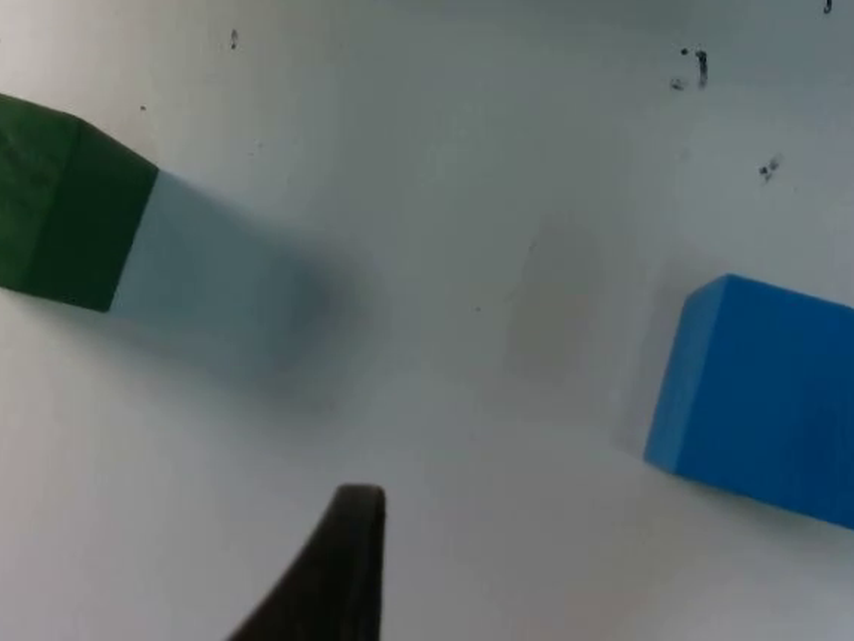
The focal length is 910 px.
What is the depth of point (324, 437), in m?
0.278
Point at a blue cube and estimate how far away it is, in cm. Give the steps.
Position in the image: (780, 399)
Opposite edges: (759, 500), (817, 298)
Span in the image = sqrt((817 - 759)^2 + (500 - 298)^2) = 210 px
Physical span ≈ 5.1 cm
Distance = focal length * physical span / span in the image = 910 * 5.1 / 210 = 22.1 cm
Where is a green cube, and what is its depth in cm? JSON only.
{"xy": [32, 209], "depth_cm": 24.3}
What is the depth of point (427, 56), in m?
0.291
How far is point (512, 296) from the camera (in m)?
0.278
